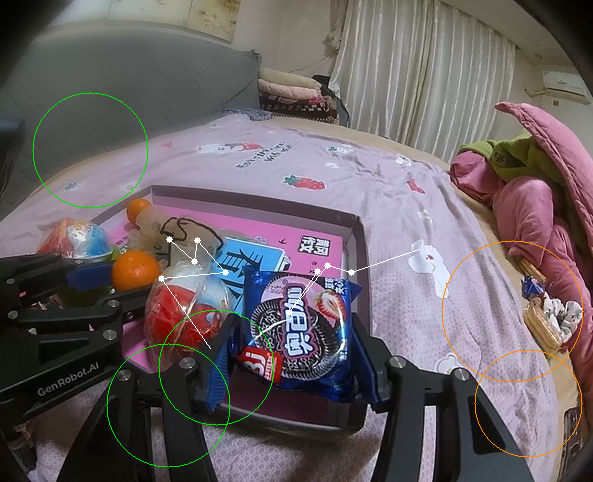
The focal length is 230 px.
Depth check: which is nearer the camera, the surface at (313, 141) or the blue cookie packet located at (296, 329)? the blue cookie packet located at (296, 329)
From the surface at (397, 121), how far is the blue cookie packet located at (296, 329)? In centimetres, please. about 274.8 centimetres
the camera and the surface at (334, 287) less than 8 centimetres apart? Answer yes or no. no
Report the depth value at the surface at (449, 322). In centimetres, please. about 17.9 centimetres
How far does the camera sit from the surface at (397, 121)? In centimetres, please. about 202.3 centimetres
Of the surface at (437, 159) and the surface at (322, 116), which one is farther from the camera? the surface at (322, 116)
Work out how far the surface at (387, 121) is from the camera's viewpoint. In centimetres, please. about 207.4 centimetres
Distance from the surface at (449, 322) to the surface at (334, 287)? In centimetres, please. about 15.7 centimetres
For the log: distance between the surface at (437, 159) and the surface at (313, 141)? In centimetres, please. about 95.9 centimetres
